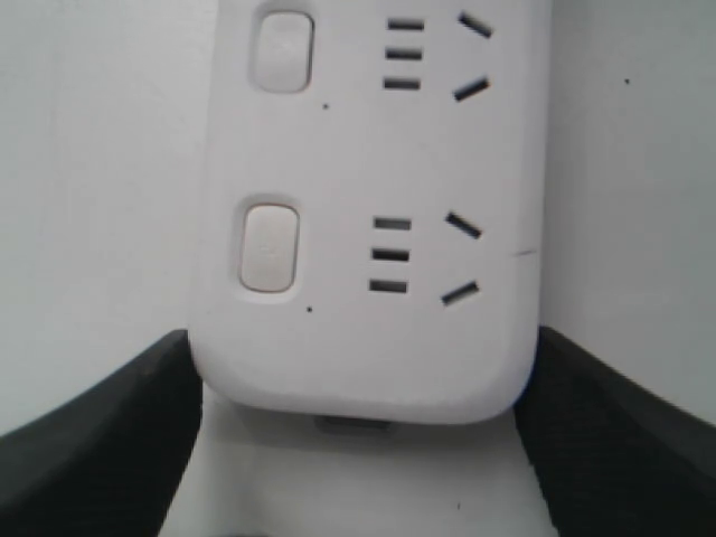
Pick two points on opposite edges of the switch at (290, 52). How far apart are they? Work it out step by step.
Actual span ≈ 1.2 cm
Opposite edges: (255, 50), (310, 54)
Span in pixels = √((310 - 255)² + (54 - 50)²) = 55 px
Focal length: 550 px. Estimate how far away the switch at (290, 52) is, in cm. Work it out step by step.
Depth = focal length × actual span / span in pixels = 550 × 1.2 / 55 = 12.0 cm
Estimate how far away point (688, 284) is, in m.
0.135
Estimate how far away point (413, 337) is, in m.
0.108
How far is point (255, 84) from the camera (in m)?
0.117
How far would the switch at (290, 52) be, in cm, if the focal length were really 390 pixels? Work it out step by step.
Depth = focal length × actual span / span in pixels = 390 × 1.2 / 55 = 8.5 cm
